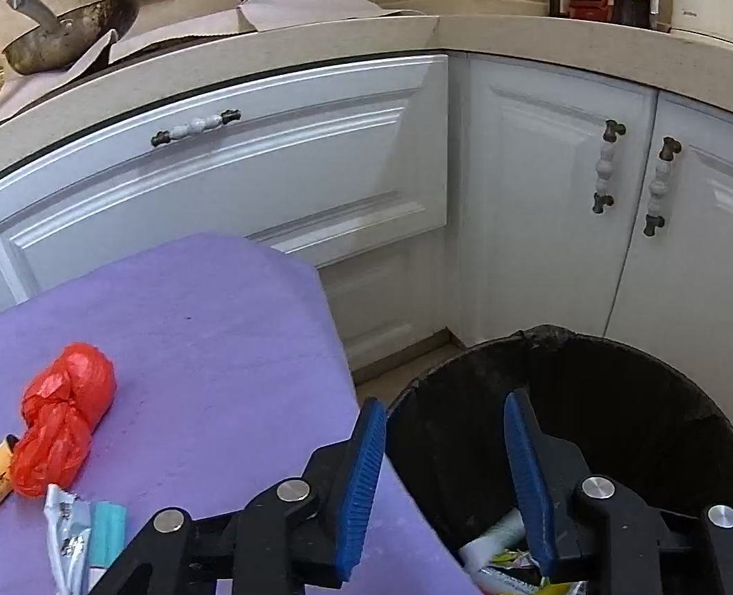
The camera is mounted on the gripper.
Check which of the surface at (545, 160) and the purple-covered table at pixel (216, 323) is farther from the camera.
The surface at (545, 160).
Between the surface at (155, 69) and the surface at (386, 593), which is further from where the shot was taken?
The surface at (155, 69).
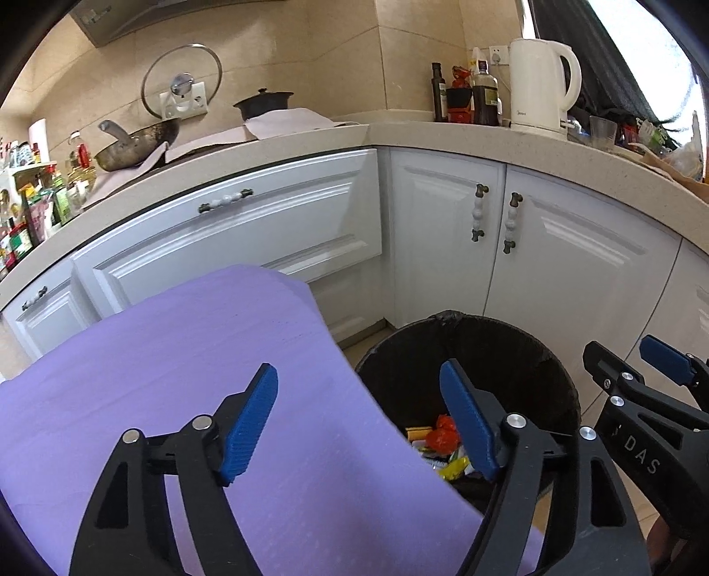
Check which of the surface at (259, 513) and the surface at (582, 310) is farther from the camera.
The surface at (582, 310).
Between the surface at (180, 102) and the surface at (576, 298), which is further from where the shot was taken?
The surface at (180, 102).
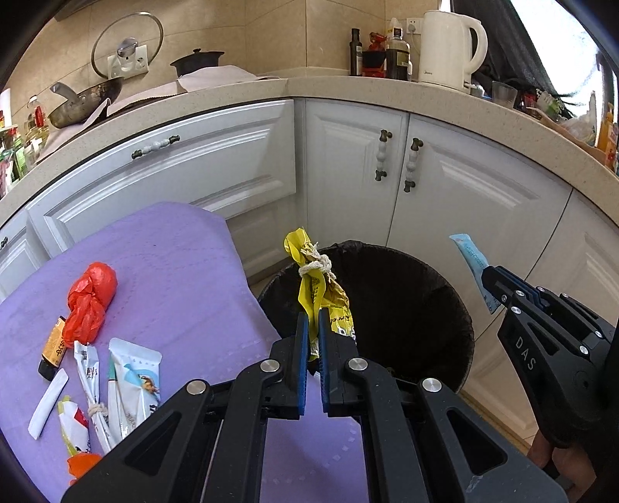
Check which of the blue packet at pixel (470, 255) and the purple-covered table at pixel (174, 271) is farther from the camera.
The purple-covered table.
Between the black-lined trash bin at pixel (437, 294) and the surface at (200, 254), which is further from where the shot was taken?
The black-lined trash bin at pixel (437, 294).
